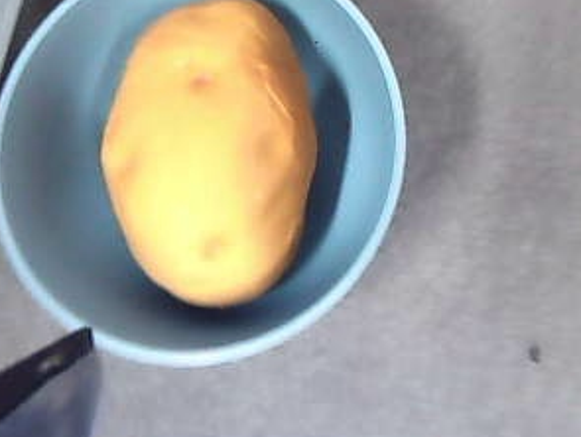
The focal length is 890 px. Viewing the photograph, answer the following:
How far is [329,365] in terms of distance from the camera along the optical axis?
0.29 m

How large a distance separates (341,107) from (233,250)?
0.214 feet

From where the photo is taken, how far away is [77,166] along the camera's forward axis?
0.29m

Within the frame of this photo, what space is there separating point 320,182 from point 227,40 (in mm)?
63

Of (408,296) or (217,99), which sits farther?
(408,296)

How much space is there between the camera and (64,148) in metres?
0.29

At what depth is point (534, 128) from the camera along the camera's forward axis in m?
0.29

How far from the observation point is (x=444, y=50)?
299 millimetres

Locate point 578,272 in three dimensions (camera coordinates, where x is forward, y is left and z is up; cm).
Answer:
(27.9, -9.2, -1.7)

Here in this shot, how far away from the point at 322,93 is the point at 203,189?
6.4cm

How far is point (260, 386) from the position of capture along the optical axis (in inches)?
11.67

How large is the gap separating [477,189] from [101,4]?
133 millimetres

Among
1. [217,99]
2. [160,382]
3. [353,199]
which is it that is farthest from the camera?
[160,382]

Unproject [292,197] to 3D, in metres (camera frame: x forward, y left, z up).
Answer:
(0.266, -0.001, 0.006)

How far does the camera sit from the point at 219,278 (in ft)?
0.86

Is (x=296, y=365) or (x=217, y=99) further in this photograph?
(x=296, y=365)

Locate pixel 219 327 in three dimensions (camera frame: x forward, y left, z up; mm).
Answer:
(270, 21, -33)

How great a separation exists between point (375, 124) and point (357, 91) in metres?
0.02

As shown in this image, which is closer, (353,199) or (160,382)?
(353,199)

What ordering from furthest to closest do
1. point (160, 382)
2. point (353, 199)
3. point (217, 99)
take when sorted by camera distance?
point (160, 382) → point (353, 199) → point (217, 99)

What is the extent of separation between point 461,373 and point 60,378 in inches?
7.87

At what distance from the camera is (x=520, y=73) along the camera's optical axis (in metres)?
0.29

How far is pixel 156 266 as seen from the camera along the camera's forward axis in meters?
0.27
